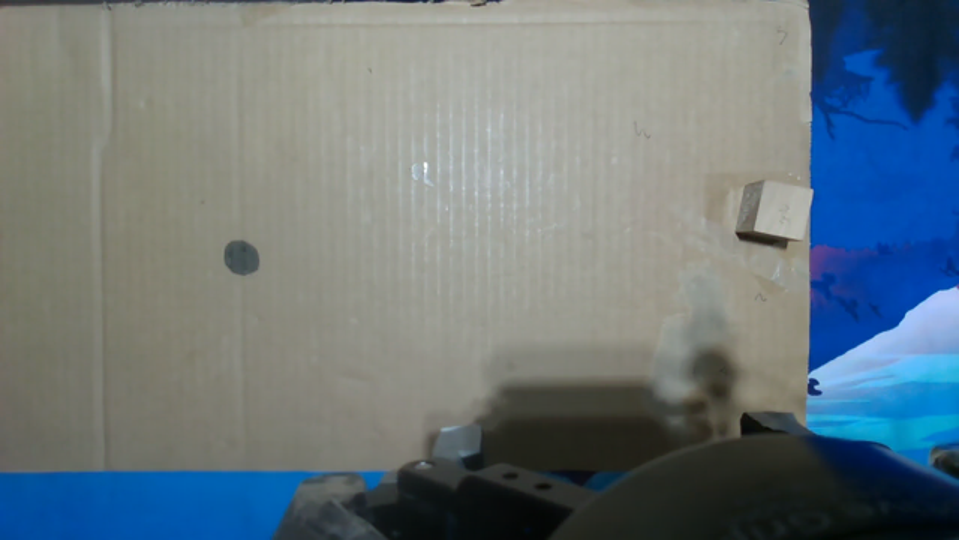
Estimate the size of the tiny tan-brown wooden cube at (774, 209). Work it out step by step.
Real size ≈ 3.2 cm
Edge pixels: (769, 239), (779, 183)
Apparent size = √((779 - 769)² + (239 - 183)²) = 57 px
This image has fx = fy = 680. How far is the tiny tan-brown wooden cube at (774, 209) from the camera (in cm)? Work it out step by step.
Distance from the camera = focal length × real size / apparent size = 680 × 3.2 / 57 = 38.2 cm
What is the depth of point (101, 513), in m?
0.424
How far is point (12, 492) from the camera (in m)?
0.424
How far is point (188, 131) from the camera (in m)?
0.418
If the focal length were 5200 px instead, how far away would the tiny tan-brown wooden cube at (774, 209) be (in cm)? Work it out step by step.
Distance from the camera = focal length × real size / apparent size = 5200 × 3.2 / 57 = 291.9 cm
